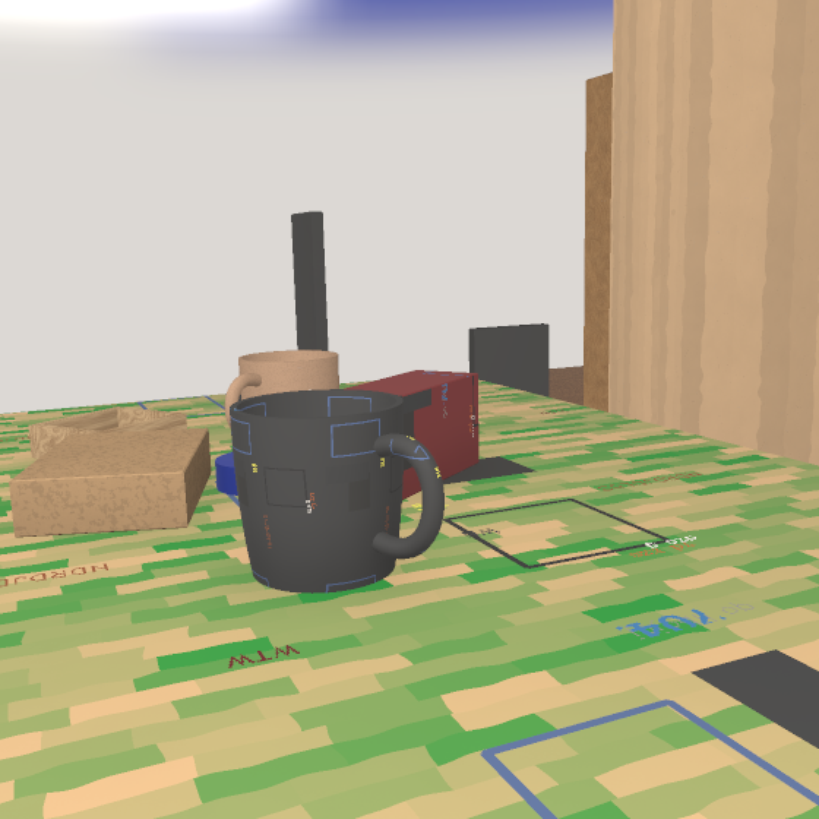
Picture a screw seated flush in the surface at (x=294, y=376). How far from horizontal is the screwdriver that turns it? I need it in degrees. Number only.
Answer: 1
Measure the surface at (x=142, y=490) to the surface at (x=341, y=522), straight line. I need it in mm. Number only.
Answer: 163
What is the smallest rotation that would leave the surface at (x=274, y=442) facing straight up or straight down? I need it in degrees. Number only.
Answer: 89
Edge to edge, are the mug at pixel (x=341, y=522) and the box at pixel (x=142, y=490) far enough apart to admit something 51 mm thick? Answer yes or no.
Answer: yes
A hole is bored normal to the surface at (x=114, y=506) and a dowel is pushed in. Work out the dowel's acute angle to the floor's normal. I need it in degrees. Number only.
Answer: 90
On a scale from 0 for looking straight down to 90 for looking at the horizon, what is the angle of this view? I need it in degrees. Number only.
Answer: 80
